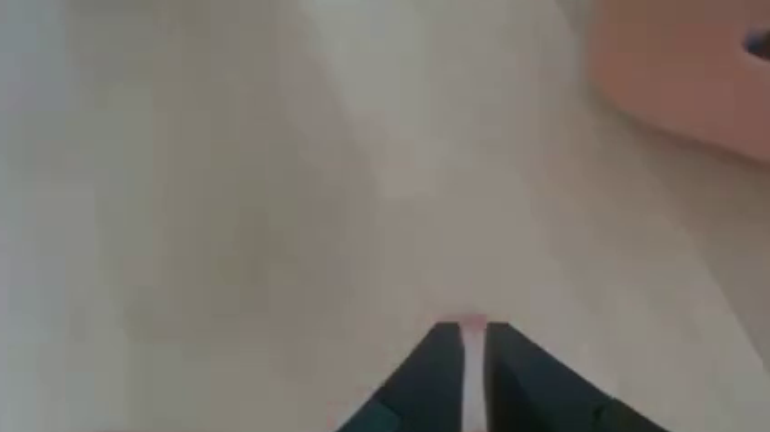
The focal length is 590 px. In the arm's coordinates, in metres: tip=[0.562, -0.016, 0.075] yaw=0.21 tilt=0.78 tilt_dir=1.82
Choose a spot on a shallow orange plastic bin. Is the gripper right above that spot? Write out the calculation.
Shallow orange plastic bin: at (681, 9)
Where the gripper would land: (456, 424)
Offset right in the image: about 0.060 m
Offset up in the image: about 0.096 m
Image right, in the arm's axes = (cos(yaw), sin(yaw)) = (cos(0.21), sin(0.21)) = (0.978, 0.208)
Image up, in the arm's axes = (-sin(yaw), cos(yaw)) = (-0.208, 0.978)
Move = offset right * image right + offset up * image up = 0.060 * (0.978, 0.208) + 0.096 * (-0.208, 0.978) = (0.039, 0.106) m
New position = tip + move = (0.562, -0.016) + (0.039, 0.106) = (0.601, 0.090) m
Distance to move = sqrt(0.039^2 + 0.106^2) = 0.113 m
Lined up (within 0.02 m)? 0.113 >= 0.02, so no
